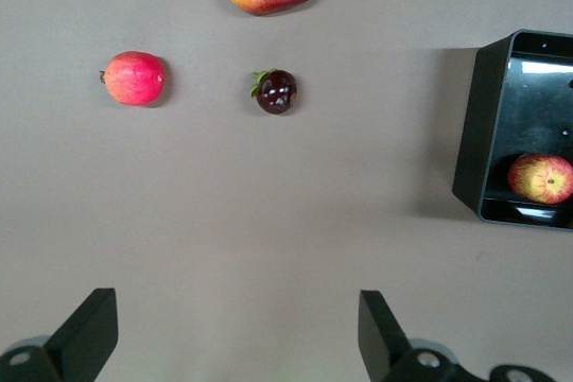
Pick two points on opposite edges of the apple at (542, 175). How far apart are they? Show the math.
Physical size: about 6.8 cm
Endpoints: (542, 154), (542, 204)
Apparent size = 204 - 154 = 50 px
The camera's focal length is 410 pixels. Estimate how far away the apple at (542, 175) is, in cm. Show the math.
Depth = focal length * physical size / apparent size = 410 * 6.8 / 50 = 55.8 cm
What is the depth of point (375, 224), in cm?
63.5
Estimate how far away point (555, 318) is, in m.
0.652
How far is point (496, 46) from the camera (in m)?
0.521
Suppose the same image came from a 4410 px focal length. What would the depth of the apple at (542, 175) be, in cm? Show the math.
Depth = focal length * physical size / apparent size = 4410 * 6.8 / 50 = 599.8 cm
